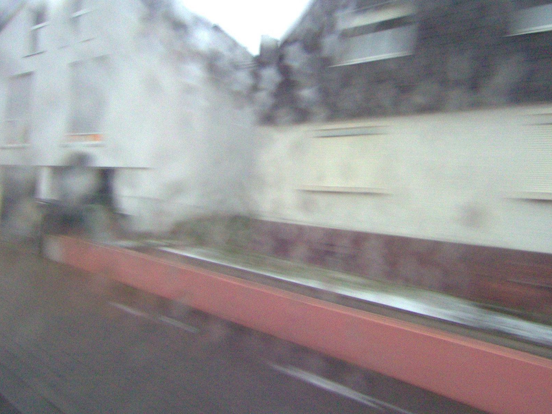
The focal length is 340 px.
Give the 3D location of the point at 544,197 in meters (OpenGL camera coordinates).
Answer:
(3.99, 0.13, -5.21)

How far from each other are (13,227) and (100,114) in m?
5.92

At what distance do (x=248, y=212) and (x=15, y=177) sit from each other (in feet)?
27.5

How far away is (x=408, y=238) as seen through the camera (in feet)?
20.4

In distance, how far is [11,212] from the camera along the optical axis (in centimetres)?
1195

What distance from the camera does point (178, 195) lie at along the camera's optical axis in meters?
8.78

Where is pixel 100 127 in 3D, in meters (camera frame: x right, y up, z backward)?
(-4.69, 2.05, -9.01)

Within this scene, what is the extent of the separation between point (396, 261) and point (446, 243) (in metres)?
0.88

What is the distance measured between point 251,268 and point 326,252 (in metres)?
2.02

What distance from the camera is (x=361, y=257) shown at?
21.6ft

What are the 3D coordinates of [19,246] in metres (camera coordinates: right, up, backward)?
(-5.74, -0.86, -7.39)

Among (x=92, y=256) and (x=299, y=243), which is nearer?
(x=92, y=256)

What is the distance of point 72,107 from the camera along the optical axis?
9606mm

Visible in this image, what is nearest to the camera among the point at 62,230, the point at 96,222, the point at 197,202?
the point at 62,230

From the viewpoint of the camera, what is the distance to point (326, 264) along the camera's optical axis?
7092 millimetres

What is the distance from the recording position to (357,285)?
5361 mm

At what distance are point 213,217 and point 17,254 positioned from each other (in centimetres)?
487

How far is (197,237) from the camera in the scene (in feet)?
27.3

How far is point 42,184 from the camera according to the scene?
10018 mm

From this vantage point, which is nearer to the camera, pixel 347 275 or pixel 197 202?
pixel 347 275

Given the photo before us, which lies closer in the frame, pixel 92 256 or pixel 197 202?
pixel 92 256

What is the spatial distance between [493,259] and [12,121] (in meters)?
14.0

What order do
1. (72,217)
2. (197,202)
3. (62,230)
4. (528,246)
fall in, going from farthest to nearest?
(197,202), (62,230), (72,217), (528,246)
